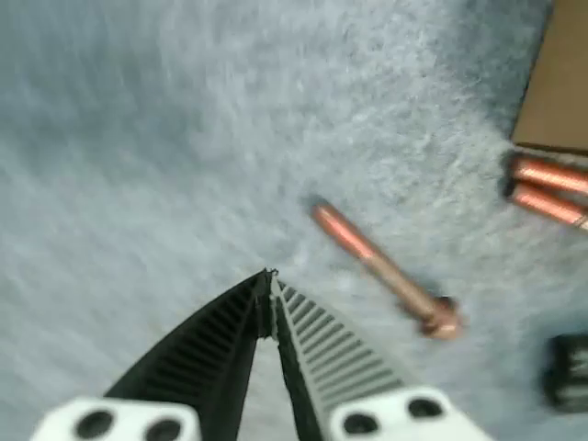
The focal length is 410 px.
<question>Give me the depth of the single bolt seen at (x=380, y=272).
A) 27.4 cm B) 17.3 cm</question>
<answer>B)</answer>
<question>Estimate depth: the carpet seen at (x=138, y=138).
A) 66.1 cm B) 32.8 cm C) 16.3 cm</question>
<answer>C)</answer>
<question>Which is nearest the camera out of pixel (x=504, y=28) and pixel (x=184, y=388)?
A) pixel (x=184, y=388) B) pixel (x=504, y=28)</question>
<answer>A)</answer>
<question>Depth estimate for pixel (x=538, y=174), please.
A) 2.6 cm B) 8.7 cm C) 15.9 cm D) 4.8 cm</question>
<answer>C)</answer>
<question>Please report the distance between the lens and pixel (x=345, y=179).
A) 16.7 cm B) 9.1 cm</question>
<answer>A)</answer>
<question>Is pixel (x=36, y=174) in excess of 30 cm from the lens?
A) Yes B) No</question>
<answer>B)</answer>
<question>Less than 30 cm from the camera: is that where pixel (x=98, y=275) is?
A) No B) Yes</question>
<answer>B)</answer>
